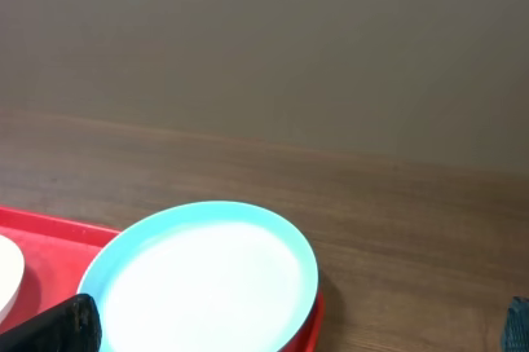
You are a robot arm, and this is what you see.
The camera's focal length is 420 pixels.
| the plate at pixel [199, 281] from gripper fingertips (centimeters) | 29 |
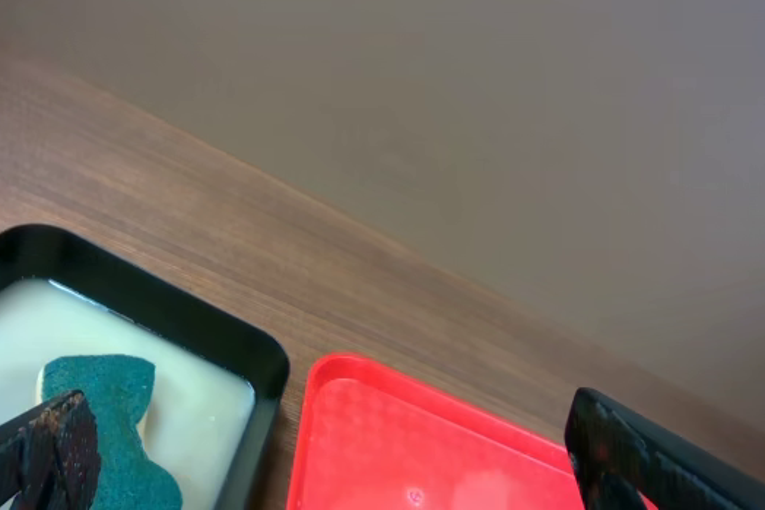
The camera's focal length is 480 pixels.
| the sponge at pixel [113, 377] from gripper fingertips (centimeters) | 18 |
